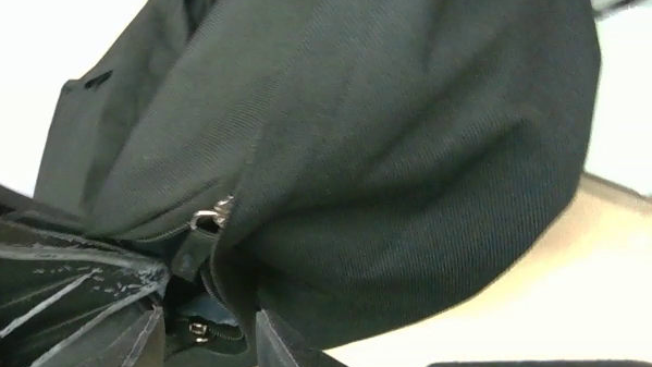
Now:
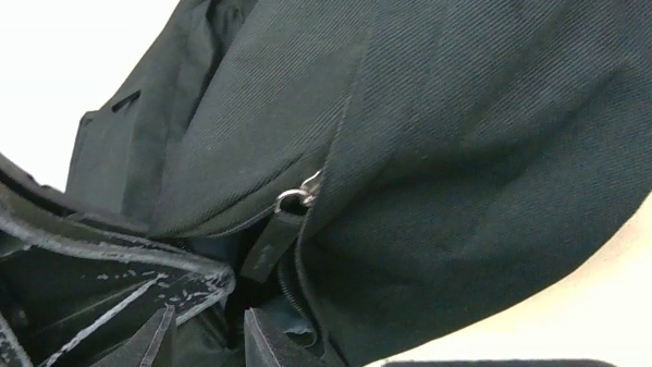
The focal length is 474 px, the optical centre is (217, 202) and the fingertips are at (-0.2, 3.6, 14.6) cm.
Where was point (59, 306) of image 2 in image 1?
out of view
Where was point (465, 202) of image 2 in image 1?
[373, 228]
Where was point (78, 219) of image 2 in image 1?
[17, 218]
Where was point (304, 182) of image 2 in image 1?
[218, 204]
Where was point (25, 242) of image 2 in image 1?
out of view
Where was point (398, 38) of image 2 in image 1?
[311, 81]
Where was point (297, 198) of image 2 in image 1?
[212, 218]
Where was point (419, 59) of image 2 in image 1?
[328, 103]
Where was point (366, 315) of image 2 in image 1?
[291, 314]
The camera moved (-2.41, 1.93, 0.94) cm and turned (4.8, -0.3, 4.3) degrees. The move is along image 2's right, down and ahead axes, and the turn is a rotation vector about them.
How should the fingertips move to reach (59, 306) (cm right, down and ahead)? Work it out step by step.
Match in image 1: out of view, so can't triangulate
Estimated depth ≈ 15.2 cm
Right of the camera = (x − centre x) × depth / focal length = (59 − 217) × 15.2 / 474 = -5.1 cm
Down from the camera = (y − centre y) × depth / focal length = (306 − 202) × 15.2 / 474 = 3.3 cm
Offset = (right, down, depth) − fingertips = (-5.1, 3.3, 15.2) − (-0.2, 3.6, 14.6) = (-4.9, -0.3, 0.6) cm
Between the fingers? maybe
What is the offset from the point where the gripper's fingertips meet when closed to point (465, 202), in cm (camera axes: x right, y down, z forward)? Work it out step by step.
Match in image 1: (373, 228)
Lens distortion: small
Corrected for the turn = (373, 228) rotated by (-4.8, 0.3, -4.3) degrees = (380, 256)
Parallax in x = 380 − 465 = -85 px
Pixels from centre = 380 − 217 = 163 px
Depth = (focal length × move right − pixels from centre × move ahead) / parallax = (474 × (-2.41) − 163 × 0.94) / (-85) = (-1142.34 − 153.22) / (-85) = -1295.56 / (-85) = 15.2 cm
Right of the camera = (x − centre x) × depth / focal length = (465 − 217) × 15.2 / 474 = 8.0 cm
Down from the camera = (y − centre y) × depth / focal length = (202 − 202) × 15.2 / 474 = 0.0 cm
Offset = (right, down, depth) − fingertips = (8.0, 0.0, 15.2) − (-0.2, 3.6, 14.6) = (8.2, -3.6, 0.6) cm
Between the fingers? no
